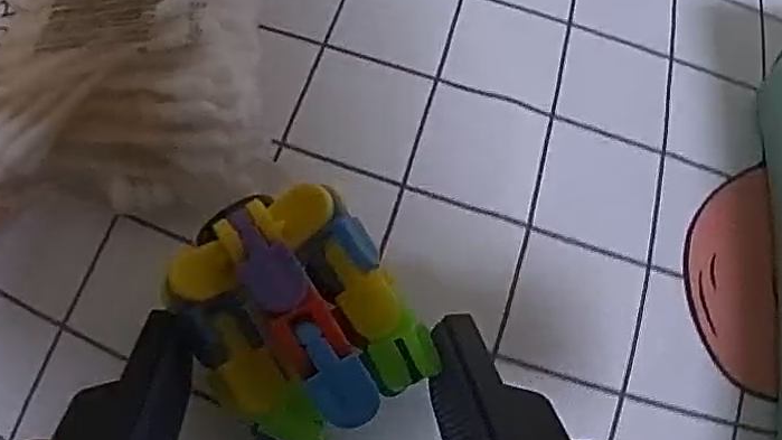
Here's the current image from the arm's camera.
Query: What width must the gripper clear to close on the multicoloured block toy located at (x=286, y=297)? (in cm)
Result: 3.3 centimetres
